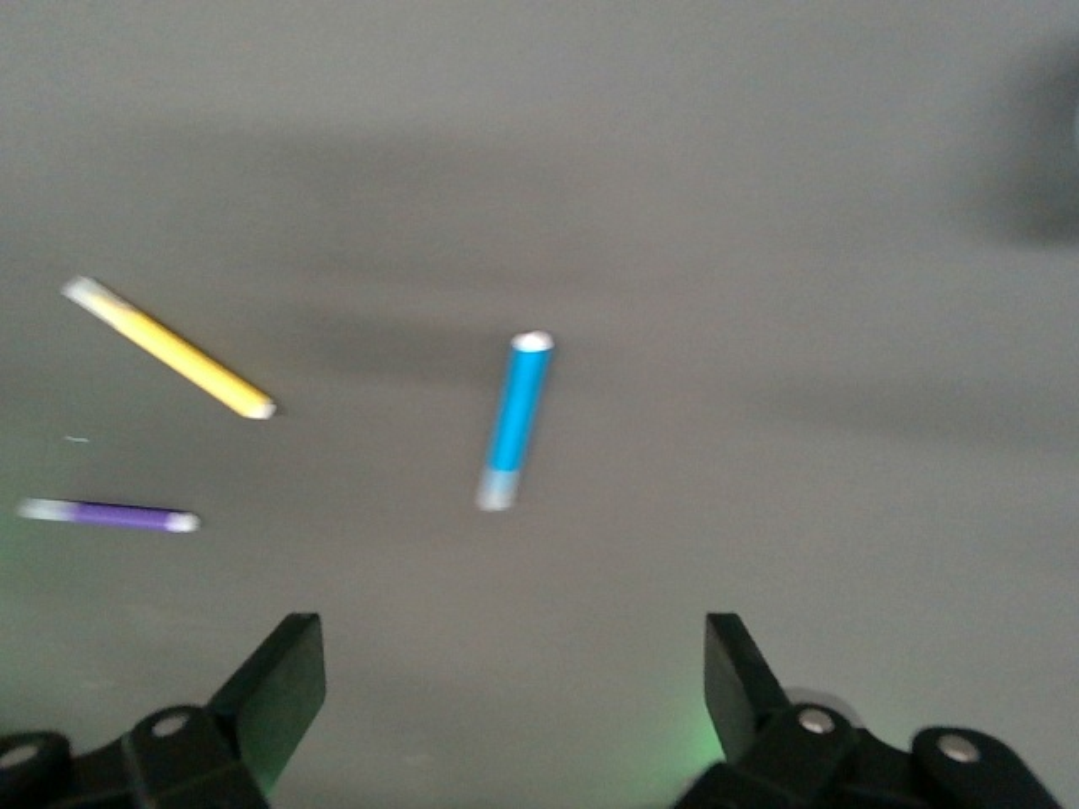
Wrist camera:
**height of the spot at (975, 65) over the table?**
approximately 0 mm

